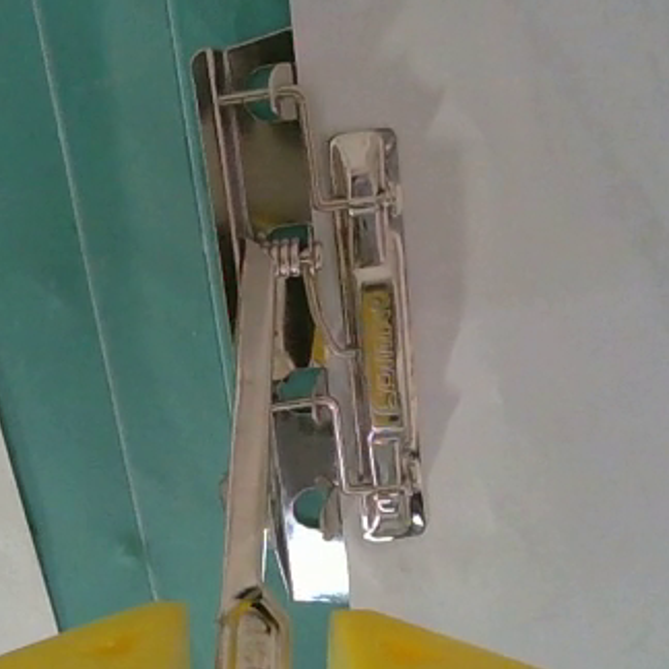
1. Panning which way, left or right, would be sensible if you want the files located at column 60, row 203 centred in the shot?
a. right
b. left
b
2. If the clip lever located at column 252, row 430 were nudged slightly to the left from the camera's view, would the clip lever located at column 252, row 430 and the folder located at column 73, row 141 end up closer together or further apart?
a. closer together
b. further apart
a
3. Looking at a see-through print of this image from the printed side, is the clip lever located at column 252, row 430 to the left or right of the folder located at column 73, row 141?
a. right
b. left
a
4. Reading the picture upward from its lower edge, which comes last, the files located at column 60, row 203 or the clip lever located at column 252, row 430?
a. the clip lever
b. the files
b
